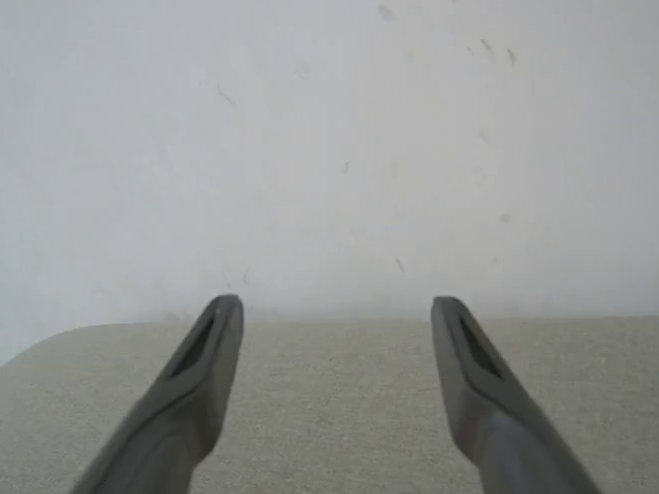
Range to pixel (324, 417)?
roughly 34.1 centimeters
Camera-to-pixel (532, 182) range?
roughly 46.5 centimeters
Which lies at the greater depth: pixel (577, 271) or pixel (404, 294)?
pixel (404, 294)
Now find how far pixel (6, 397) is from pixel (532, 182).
roughly 57.2 centimeters
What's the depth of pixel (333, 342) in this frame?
roughly 42.8 centimeters
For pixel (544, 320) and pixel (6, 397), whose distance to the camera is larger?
pixel (6, 397)
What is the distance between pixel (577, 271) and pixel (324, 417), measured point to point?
roughly 31.1 centimeters
